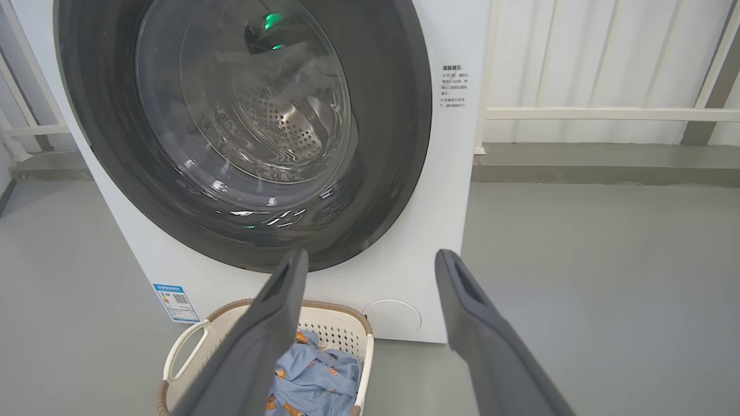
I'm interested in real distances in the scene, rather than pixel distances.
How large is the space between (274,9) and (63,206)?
1.386 meters

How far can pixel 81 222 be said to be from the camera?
1.083 meters

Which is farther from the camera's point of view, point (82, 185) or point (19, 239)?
point (82, 185)

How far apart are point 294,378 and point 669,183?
1.329 m

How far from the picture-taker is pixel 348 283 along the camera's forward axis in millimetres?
543

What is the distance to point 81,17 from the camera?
0.346m

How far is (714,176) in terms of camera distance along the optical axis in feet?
3.452

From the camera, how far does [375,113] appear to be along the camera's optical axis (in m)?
0.356

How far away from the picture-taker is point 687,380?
1.716 ft

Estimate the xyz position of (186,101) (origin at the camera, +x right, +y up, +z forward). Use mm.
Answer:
(-256, 149, 441)

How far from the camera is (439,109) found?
14.96 inches

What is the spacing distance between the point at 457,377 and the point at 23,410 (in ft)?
2.516

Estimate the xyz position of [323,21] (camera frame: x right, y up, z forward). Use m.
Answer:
(-0.047, 0.187, 0.322)

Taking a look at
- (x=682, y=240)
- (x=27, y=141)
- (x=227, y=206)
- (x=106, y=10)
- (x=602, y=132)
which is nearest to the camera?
(x=106, y=10)

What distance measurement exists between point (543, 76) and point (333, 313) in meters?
1.070

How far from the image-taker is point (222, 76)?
0.424 meters

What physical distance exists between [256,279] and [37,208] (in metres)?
1.289

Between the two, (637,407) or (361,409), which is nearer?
(361,409)

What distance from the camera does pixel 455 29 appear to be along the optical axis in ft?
1.100

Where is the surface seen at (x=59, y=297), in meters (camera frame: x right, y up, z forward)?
(-0.777, -0.224, 0.766)

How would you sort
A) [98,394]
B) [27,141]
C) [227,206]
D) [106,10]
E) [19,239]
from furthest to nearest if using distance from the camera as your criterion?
1. [27,141]
2. [19,239]
3. [98,394]
4. [227,206]
5. [106,10]

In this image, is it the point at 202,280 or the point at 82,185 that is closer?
the point at 202,280

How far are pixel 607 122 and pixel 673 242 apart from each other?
23.00 inches
